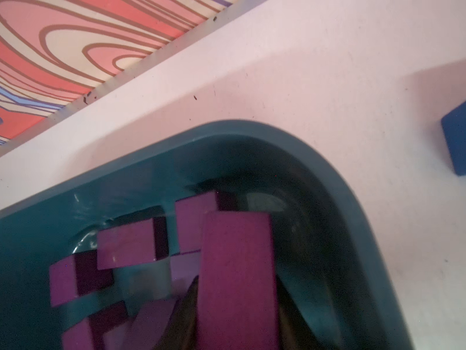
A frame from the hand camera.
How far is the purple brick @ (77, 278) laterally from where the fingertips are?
left by 12.1cm
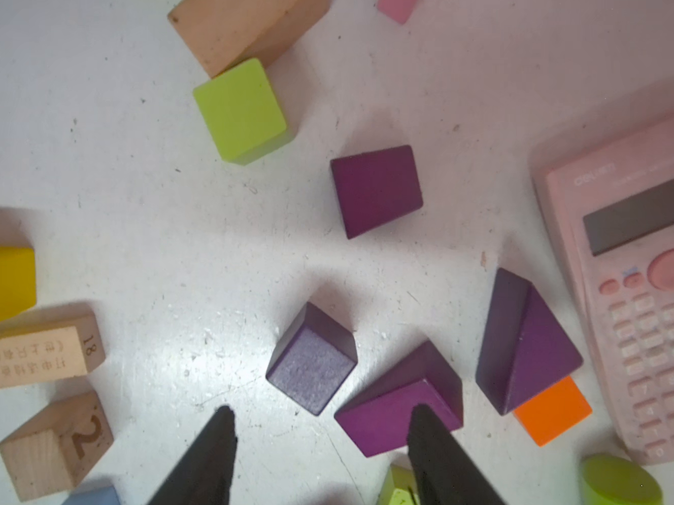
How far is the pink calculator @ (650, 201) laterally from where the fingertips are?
right by 14.4cm
